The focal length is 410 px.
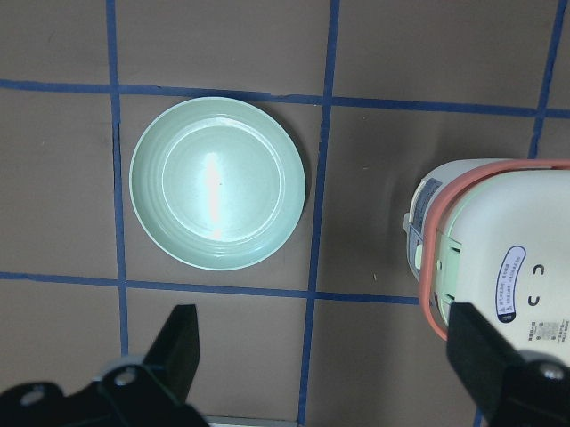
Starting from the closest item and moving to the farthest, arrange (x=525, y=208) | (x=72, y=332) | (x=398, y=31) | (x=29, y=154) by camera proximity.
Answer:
(x=525, y=208)
(x=398, y=31)
(x=29, y=154)
(x=72, y=332)

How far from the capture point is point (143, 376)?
102 mm

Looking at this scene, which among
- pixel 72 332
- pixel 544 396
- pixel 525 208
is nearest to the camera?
pixel 544 396

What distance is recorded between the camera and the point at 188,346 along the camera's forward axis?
131 mm

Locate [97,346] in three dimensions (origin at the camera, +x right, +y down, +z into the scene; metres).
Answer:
(-0.247, 0.173, 0.530)

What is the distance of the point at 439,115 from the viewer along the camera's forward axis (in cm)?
46.9

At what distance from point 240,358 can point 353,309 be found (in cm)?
15.7

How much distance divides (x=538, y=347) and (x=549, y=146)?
0.839 feet

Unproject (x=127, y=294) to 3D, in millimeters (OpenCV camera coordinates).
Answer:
(-202, 102, 517)

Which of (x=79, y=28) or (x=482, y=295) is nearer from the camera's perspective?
(x=482, y=295)

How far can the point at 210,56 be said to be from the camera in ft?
1.521

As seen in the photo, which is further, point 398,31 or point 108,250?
point 108,250

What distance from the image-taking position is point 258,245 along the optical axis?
49.7cm

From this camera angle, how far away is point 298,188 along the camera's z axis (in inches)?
19.02

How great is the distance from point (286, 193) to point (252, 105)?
10.7cm

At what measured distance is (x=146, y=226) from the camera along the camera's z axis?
1.590ft

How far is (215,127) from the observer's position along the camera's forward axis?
47.4 cm

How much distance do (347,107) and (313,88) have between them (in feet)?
0.144

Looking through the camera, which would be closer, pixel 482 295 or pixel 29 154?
pixel 482 295

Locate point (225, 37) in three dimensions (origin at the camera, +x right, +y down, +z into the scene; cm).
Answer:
(-7.1, -19.6, 46.0)

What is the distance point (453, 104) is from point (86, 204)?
446mm

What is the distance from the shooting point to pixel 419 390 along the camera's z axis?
0.530 meters

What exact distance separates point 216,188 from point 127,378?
39.4cm
